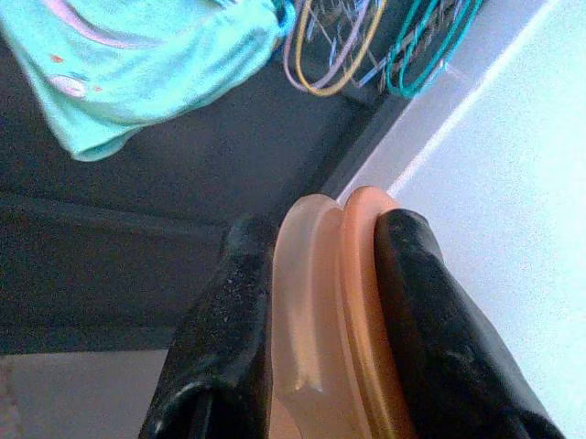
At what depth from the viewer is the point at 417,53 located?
523 millimetres

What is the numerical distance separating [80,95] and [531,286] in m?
0.517

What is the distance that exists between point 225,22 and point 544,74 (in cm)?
45.2

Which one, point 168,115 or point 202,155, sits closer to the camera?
point 168,115

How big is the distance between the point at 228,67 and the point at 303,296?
0.239 meters

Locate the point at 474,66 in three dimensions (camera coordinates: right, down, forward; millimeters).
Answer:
(270, -231, 564)

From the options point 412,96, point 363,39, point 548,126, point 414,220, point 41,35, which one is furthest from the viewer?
point 412,96

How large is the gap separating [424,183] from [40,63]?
20.52 inches

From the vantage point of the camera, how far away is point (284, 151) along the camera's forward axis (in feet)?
1.977

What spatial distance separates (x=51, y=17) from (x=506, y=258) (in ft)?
1.762

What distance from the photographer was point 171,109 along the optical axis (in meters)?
0.281

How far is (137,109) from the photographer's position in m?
0.279

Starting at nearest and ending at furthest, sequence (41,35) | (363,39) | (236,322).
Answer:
(236,322) → (41,35) → (363,39)

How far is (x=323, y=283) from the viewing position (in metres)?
0.076

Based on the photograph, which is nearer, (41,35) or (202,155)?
(41,35)

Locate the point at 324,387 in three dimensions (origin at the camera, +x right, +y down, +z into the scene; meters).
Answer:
(0.005, 0.029, 0.064)

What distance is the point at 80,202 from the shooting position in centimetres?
52.3

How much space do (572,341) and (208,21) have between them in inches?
19.20

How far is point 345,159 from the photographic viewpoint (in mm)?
670

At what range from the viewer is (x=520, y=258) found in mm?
477

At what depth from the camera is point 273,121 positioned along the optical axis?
0.535 meters

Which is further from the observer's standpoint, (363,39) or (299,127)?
(299,127)

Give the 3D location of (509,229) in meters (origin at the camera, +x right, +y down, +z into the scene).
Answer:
(0.283, 0.014, 0.494)
